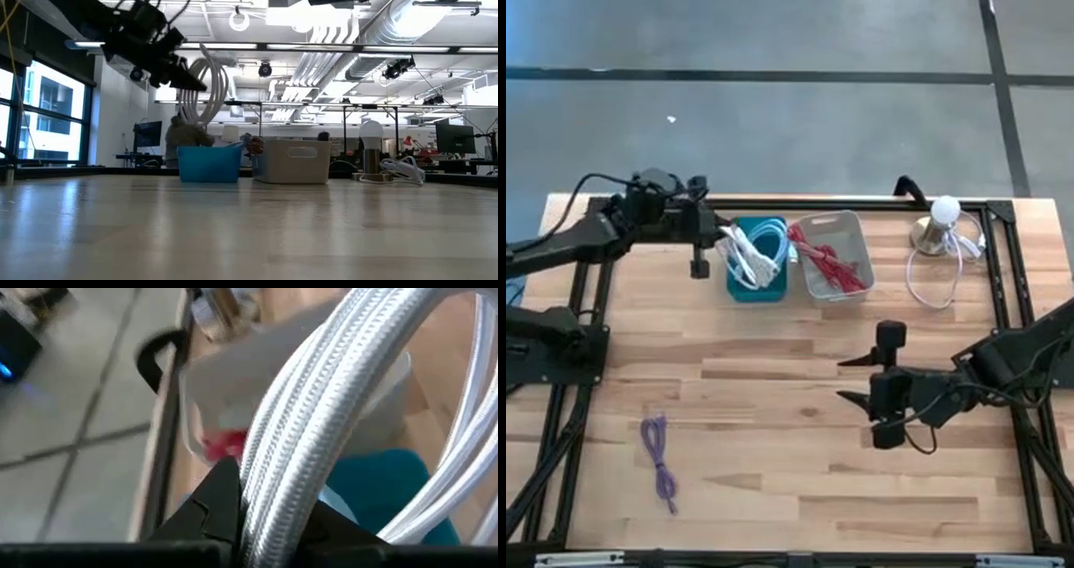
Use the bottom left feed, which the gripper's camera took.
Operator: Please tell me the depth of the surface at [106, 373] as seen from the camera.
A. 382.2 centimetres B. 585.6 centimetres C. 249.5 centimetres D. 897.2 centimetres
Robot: C. 249.5 centimetres
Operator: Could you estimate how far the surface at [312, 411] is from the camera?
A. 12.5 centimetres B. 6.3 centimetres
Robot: B. 6.3 centimetres
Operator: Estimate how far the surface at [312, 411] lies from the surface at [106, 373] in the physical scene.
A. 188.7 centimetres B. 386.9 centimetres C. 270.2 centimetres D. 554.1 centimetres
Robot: C. 270.2 centimetres
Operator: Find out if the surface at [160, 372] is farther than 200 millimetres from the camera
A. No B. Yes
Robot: B. Yes
